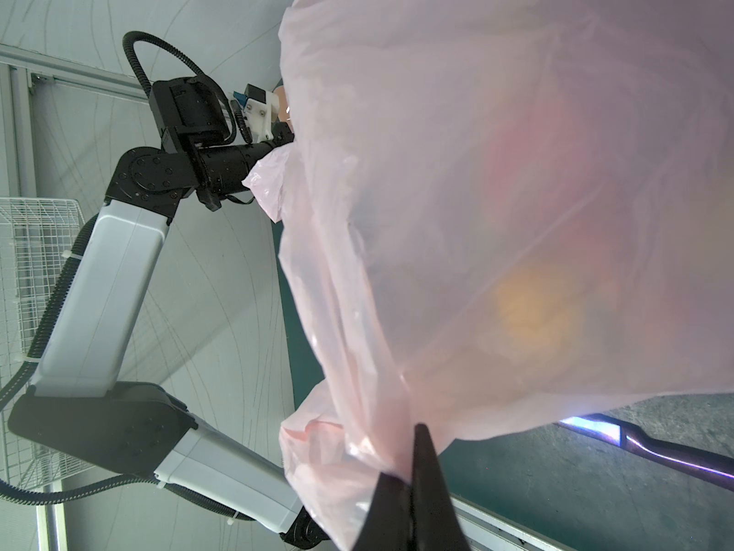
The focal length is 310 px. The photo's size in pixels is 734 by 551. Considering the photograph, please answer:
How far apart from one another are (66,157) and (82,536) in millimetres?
603

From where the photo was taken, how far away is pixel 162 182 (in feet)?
1.13

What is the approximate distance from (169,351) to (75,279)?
1.237 feet

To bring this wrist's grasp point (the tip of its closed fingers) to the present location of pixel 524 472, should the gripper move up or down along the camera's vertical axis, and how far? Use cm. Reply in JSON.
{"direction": "down", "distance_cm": 15.4}

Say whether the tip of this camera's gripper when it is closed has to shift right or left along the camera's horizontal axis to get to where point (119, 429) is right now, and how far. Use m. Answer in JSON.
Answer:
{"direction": "left", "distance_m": 0.243}

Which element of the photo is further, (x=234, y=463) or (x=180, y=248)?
(x=180, y=248)

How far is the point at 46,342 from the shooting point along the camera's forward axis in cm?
31.4

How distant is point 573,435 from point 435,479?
294mm

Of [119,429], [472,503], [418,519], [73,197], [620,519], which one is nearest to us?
[418,519]

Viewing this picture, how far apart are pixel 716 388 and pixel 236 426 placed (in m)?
0.77

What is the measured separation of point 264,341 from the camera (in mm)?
763

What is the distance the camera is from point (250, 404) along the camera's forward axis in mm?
730

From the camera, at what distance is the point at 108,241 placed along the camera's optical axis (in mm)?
327

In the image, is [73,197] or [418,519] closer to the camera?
[418,519]

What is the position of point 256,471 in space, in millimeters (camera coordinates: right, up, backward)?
(-128, -218, -396)

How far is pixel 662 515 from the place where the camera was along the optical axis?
225 millimetres

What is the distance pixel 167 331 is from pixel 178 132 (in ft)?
1.41

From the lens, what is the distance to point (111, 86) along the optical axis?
0.68m

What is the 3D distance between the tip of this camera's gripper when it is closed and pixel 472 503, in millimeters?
385

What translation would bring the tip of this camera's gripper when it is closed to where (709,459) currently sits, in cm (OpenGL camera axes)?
(24.1, -8.1, -10.3)

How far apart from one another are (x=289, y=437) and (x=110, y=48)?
778 mm

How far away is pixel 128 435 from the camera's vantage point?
335 mm

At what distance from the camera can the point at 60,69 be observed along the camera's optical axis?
2.081ft

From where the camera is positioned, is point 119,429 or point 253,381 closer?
point 119,429

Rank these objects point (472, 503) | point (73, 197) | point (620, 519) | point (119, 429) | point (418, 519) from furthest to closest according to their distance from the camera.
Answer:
point (73, 197) → point (472, 503) → point (119, 429) → point (620, 519) → point (418, 519)

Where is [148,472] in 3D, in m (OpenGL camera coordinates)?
(-0.214, -0.183, -0.345)

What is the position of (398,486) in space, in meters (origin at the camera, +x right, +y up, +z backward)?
(0.007, -0.044, -0.069)
